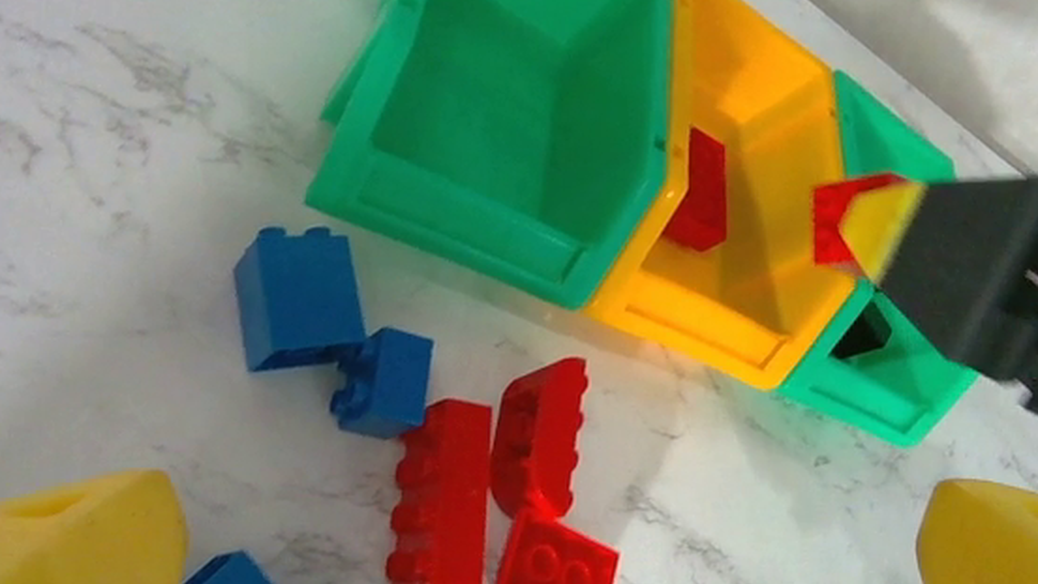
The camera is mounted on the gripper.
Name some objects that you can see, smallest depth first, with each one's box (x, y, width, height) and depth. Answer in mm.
blue toy block: [235, 227, 131, 145]; 239 mm
blue toy block: [330, 329, 104, 109]; 246 mm
red toy block: [492, 357, 96, 161]; 274 mm
red toy block: [664, 128, 64, 124]; 386 mm
green plastic bin: [779, 71, 197, 376]; 445 mm

